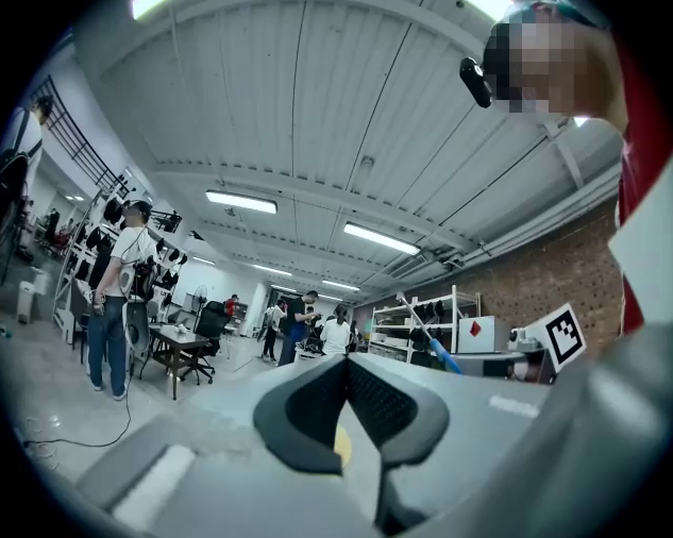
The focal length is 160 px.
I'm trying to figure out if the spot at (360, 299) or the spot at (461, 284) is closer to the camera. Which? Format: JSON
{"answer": "spot at (461, 284)"}
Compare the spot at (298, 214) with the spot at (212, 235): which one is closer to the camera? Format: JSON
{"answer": "spot at (298, 214)"}
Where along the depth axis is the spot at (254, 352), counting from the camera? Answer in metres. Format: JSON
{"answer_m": 3.72}
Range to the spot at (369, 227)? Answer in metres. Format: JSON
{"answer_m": 2.58}
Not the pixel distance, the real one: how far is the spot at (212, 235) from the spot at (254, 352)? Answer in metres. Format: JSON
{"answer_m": 3.41}
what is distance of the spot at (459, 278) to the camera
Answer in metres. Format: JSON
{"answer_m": 2.52}
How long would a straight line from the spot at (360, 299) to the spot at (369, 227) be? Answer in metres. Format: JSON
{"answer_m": 2.87}
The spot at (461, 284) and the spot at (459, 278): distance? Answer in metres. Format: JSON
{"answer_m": 0.14}
